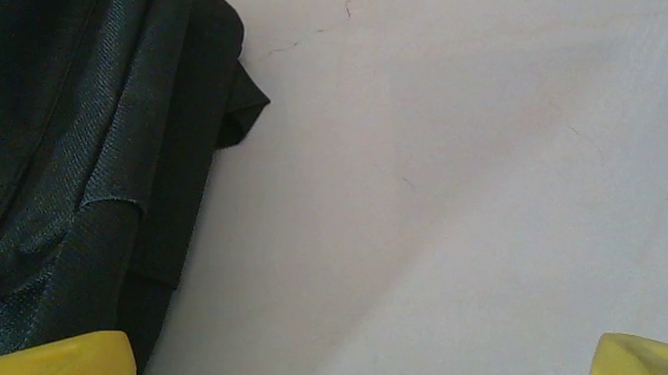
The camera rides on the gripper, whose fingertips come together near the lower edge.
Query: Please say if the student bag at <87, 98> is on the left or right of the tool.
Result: left
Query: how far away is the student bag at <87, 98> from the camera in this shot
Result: around 16.1 cm
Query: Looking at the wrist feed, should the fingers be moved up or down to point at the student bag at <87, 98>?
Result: up
